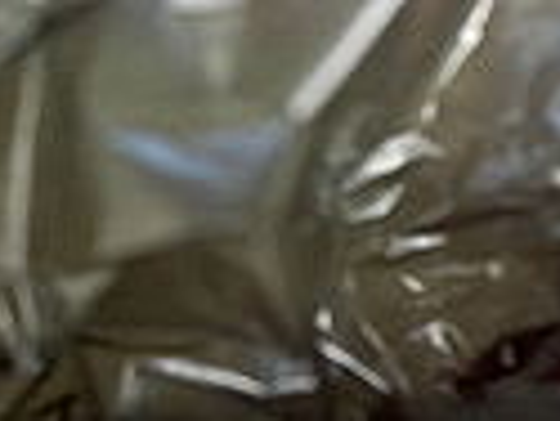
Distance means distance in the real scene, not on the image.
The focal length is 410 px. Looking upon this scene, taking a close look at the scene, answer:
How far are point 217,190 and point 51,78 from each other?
6.8 centimetres

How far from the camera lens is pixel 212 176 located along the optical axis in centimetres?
13.6

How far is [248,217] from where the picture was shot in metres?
0.14

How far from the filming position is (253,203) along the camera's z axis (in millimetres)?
138

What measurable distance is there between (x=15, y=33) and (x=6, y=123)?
0.03m

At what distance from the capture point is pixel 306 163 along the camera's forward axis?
5.53 inches

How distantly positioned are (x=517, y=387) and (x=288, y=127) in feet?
0.34

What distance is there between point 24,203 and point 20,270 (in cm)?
2.2

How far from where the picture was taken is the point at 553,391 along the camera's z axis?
8.8 cm

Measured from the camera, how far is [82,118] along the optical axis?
13.6 cm

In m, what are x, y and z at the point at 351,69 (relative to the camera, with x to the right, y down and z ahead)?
(0.024, -0.048, 0.139)

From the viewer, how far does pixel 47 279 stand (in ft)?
0.43

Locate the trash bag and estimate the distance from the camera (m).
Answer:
[208, 203], 0.137 m

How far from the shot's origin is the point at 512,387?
0.12 m

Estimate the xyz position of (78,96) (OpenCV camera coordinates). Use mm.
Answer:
(-69, -39, 136)
